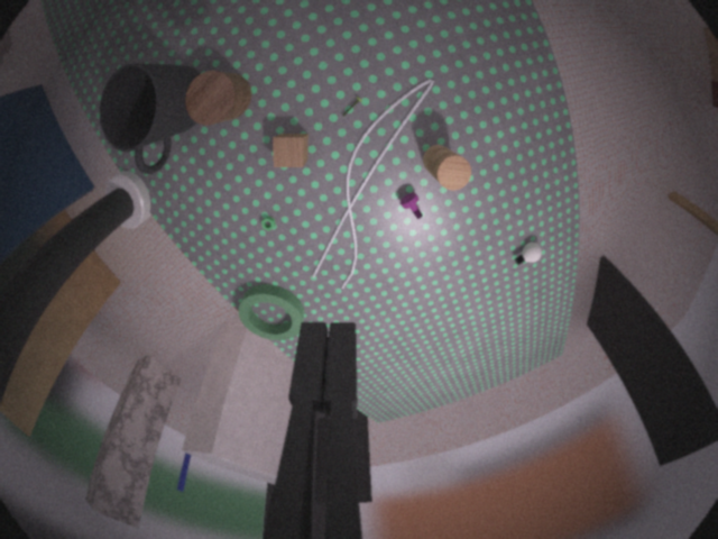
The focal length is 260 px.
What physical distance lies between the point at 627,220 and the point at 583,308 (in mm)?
760

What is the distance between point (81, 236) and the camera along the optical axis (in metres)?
0.18

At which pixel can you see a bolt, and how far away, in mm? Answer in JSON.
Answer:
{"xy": [411, 203], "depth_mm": 301}

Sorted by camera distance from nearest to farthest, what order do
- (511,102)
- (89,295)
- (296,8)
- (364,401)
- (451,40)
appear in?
(296,8), (451,40), (511,102), (364,401), (89,295)

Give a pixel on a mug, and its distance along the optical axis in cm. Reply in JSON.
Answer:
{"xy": [139, 108], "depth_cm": 19.7}

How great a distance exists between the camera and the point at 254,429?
953 millimetres

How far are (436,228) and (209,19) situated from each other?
1.317ft

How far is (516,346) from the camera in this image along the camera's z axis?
53.0cm

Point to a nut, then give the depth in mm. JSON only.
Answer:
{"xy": [266, 226], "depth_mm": 332}

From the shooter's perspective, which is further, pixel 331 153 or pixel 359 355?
pixel 359 355

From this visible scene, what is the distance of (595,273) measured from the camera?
1300 millimetres

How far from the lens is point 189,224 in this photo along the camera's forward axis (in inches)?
12.86

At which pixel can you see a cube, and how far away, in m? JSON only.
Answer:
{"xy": [291, 149], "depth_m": 0.250}

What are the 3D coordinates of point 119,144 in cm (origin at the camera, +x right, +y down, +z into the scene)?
(-24.7, -12.9, 17.0)

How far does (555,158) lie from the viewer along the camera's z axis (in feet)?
0.92

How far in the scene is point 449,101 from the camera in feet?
0.81

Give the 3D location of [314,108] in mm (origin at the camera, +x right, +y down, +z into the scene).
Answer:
(-49, -178, 252)

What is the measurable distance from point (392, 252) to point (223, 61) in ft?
1.09

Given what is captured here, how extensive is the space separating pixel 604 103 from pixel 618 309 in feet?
4.09

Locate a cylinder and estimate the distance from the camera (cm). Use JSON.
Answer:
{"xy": [447, 167], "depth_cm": 23.9}

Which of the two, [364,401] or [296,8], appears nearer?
[296,8]

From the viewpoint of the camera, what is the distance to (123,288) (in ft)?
4.13
